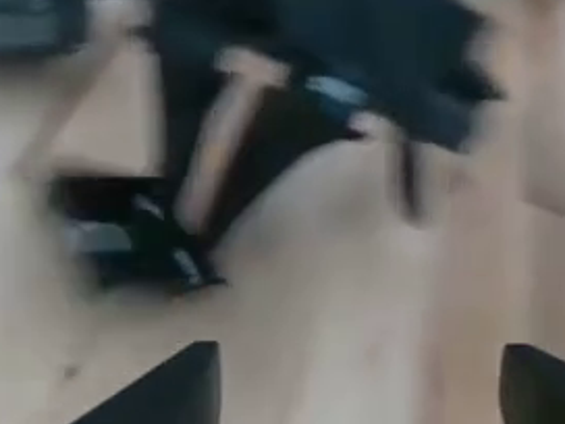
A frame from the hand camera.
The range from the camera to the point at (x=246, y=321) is 10.3 in.
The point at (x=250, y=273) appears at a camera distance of 10.9 in.
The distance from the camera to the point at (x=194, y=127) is 9.6 in.
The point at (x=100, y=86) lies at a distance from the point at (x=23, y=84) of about 1.4 in.
